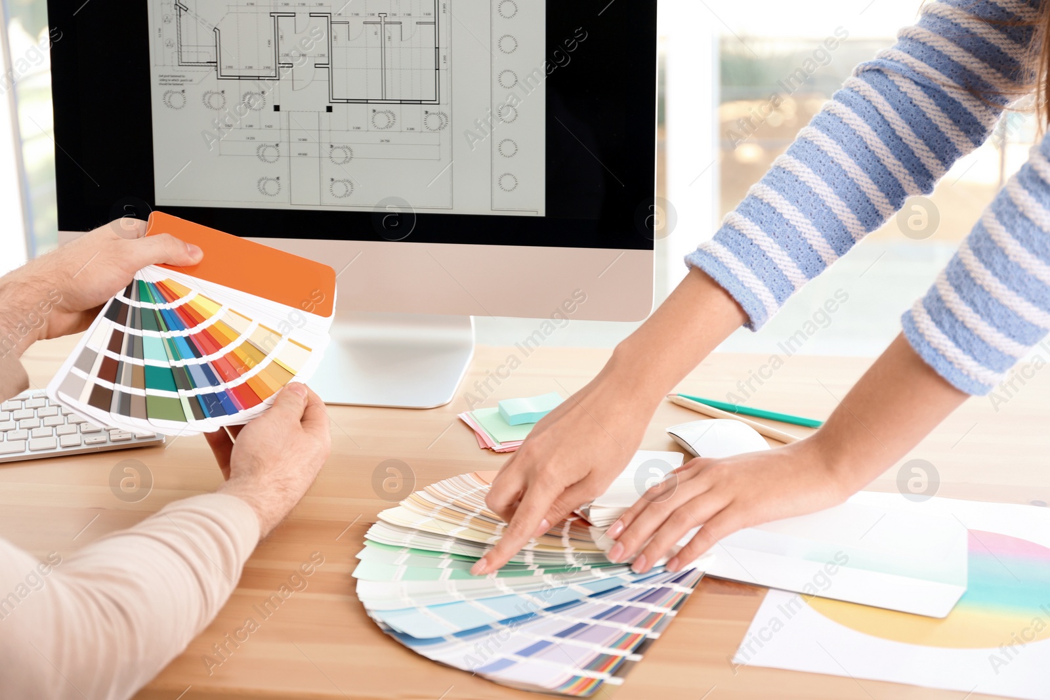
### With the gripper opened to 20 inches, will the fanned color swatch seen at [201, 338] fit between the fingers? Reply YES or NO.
YES

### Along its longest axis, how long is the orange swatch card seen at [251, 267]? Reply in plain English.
That's around 5.7 inches.

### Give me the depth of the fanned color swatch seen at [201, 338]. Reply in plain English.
The camera is 31.9 inches from the fanned color swatch seen at [201, 338].

